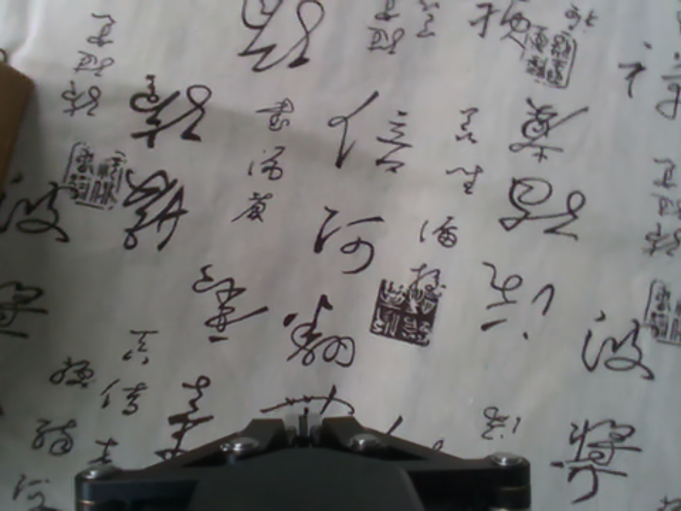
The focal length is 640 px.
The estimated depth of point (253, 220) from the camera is 33.0 cm.
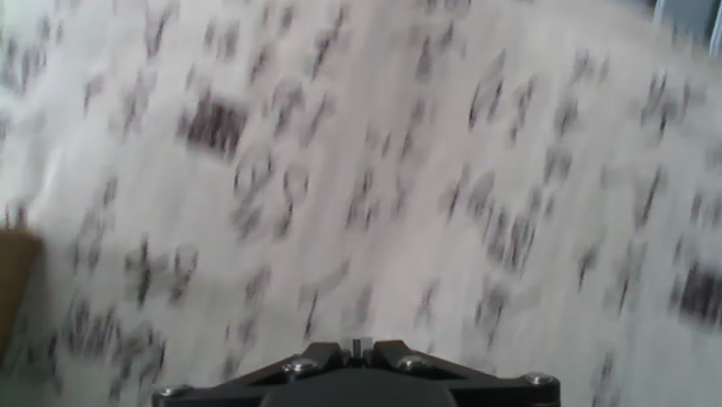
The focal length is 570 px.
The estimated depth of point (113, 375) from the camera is 33.6 cm.
